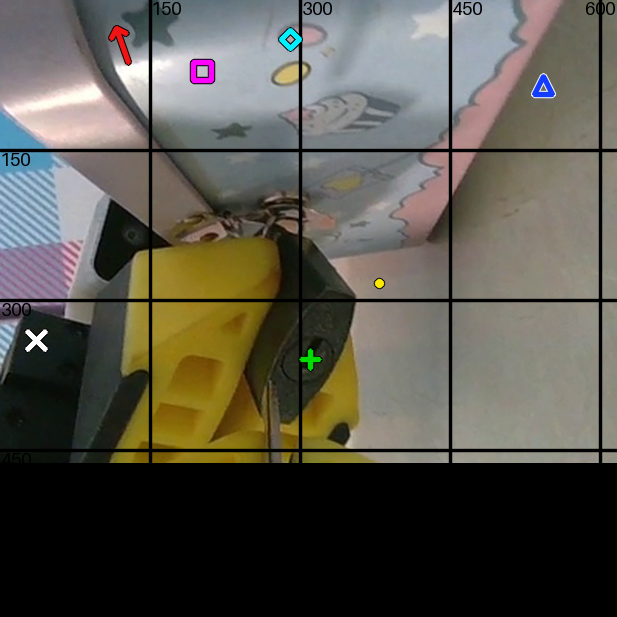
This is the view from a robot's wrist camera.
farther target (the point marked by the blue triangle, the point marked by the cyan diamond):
the point marked by the blue triangle
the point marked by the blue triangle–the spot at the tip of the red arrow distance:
4 in
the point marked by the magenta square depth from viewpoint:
3 in
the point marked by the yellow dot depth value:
12 in
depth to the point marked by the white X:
7 in
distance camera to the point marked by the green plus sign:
5 in
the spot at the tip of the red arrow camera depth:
3 in
